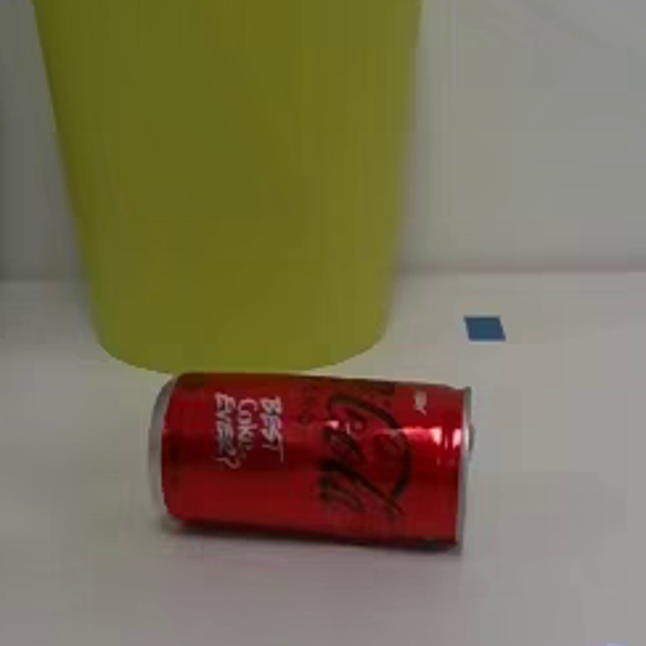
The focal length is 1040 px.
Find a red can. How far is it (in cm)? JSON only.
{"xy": [287, 454], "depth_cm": 33.6}
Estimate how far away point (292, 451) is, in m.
0.335
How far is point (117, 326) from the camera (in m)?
0.518
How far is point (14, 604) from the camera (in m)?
0.330
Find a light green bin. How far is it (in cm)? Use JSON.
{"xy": [231, 83], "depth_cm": 43.9}
